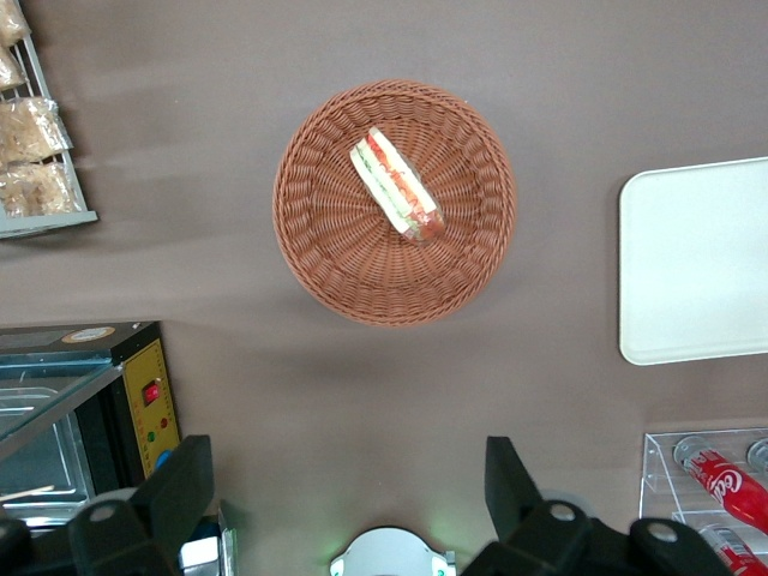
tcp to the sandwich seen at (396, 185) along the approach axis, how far Around 36.6 cm to go.
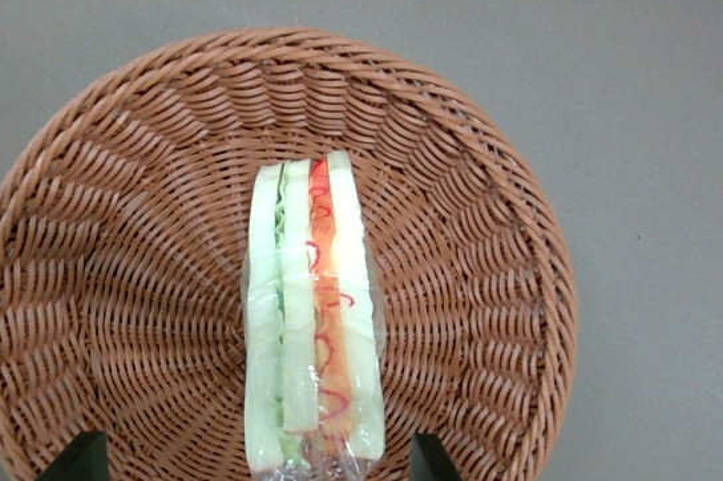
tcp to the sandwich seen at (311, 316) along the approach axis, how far Around 3.7 cm to go.
